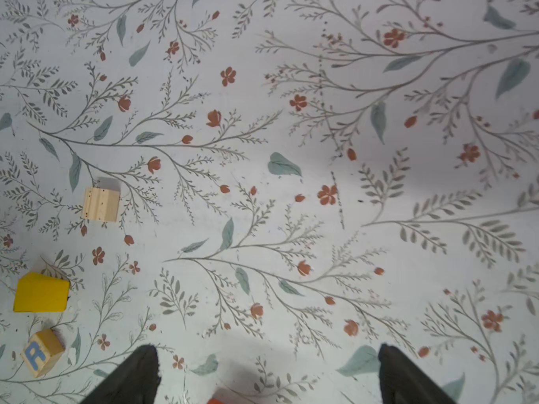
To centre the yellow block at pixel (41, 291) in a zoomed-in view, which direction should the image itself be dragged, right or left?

right

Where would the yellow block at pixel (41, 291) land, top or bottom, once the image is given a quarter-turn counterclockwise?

bottom

